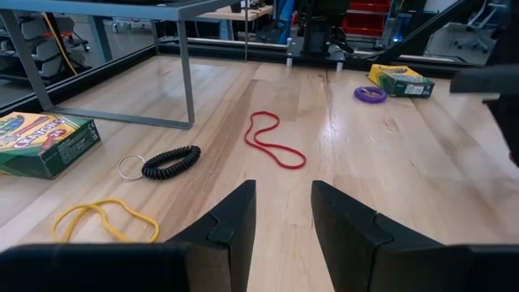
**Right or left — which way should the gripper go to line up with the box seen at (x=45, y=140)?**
left

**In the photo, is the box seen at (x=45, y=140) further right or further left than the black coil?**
left

